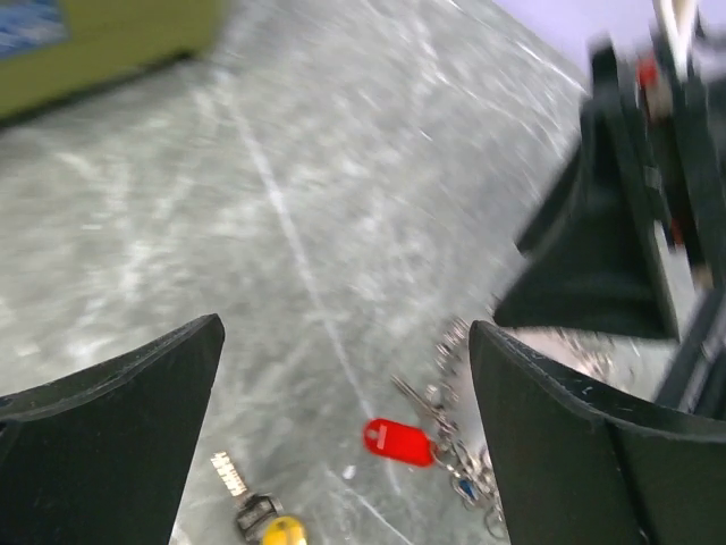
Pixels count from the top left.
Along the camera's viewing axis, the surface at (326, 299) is 30.7 cm out.
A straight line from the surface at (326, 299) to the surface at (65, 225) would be 17.7 cm long.
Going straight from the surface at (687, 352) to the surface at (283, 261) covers 34.1 cm.
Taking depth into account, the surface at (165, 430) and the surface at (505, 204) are 34.7 cm apart.
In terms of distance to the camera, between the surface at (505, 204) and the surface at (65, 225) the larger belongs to the surface at (505, 204).
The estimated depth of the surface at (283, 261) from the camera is 31.2 cm.
